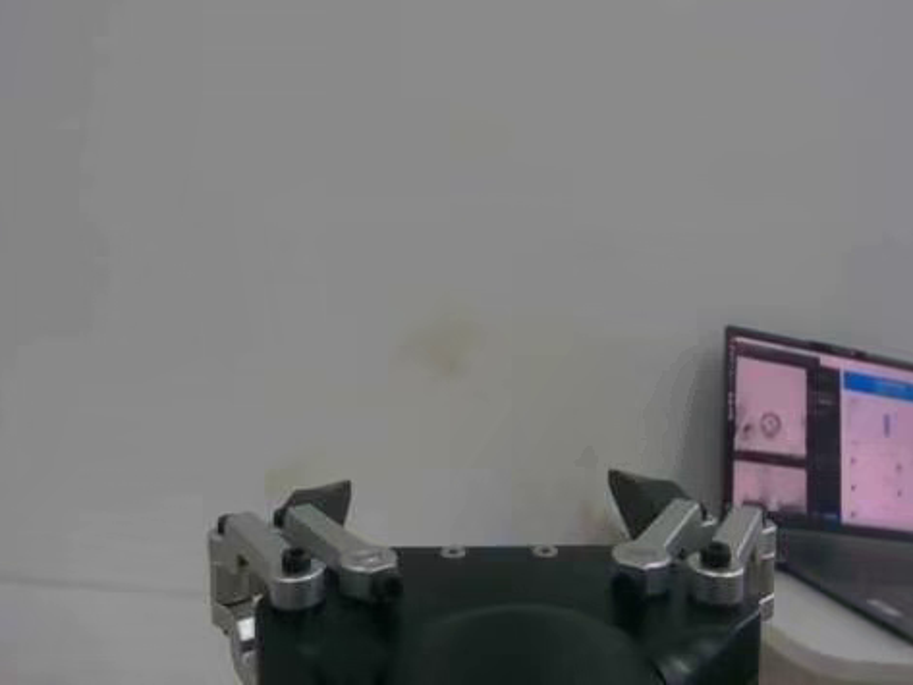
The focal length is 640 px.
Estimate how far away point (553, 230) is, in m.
0.776
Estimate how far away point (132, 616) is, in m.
0.630
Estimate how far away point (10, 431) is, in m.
0.668
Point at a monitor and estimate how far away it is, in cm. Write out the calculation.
Position in the image: (832, 444)
Edge pixels: (825, 528), (844, 348)
Apparent span = √((844 - 825)² + (528 - 348)²) = 181 px
Physical span ≈ 23.2 cm
Distance from the camera = focal length × physical span / apparent span = 640 × 23.2 / 181 = 82.0 cm
